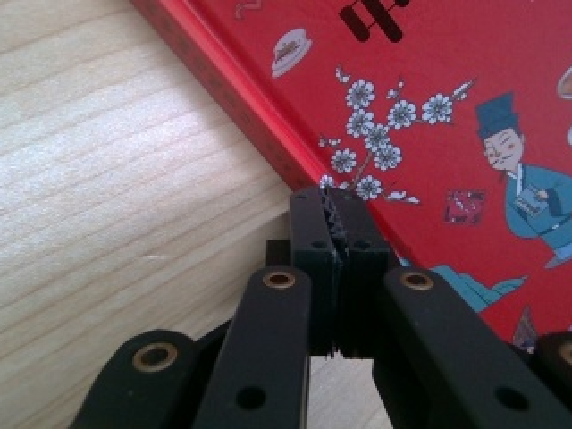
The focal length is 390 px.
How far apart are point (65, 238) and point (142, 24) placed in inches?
2.33

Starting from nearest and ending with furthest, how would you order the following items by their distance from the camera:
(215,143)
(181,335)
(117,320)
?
(181,335) → (117,320) → (215,143)

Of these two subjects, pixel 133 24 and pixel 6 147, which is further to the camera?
pixel 133 24

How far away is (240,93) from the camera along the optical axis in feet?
0.290

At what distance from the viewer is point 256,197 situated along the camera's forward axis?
103mm

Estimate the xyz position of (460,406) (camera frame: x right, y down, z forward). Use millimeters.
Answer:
(21, 23, 46)

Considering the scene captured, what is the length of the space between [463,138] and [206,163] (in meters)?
0.069

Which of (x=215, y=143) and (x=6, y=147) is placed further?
(x=215, y=143)

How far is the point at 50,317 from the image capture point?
0.076 m

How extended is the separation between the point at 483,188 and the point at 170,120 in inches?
3.42

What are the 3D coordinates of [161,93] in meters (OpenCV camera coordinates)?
(-0.032, -0.031, 0.099)

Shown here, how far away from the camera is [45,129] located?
0.272ft

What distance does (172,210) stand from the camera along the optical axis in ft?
0.305

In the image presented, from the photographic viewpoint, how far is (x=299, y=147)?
9.9 centimetres

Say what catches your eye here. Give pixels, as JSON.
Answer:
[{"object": "book", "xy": [485, 88]}]

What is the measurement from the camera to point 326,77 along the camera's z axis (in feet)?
0.331

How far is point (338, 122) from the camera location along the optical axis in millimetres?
99

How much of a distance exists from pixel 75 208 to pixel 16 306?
0.022 meters
